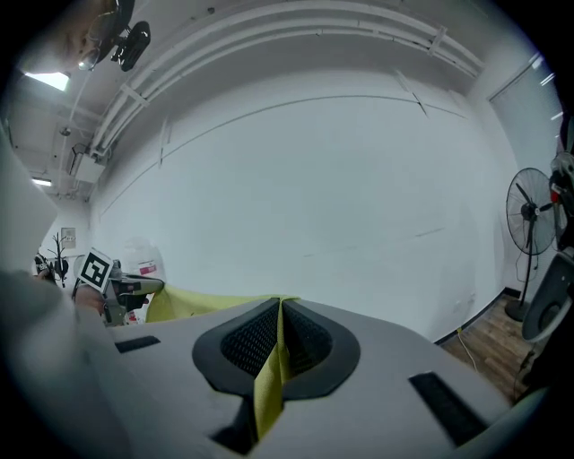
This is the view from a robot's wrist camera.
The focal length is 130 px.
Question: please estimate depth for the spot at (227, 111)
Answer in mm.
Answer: 831 millimeters

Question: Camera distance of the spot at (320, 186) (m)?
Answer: 0.731 meters

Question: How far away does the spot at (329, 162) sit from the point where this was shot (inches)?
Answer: 28.4 inches

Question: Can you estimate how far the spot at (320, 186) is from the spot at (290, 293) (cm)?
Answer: 64.6 centimeters

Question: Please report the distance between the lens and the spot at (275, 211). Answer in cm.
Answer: 77.3 centimeters

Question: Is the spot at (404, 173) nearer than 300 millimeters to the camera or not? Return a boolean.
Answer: False

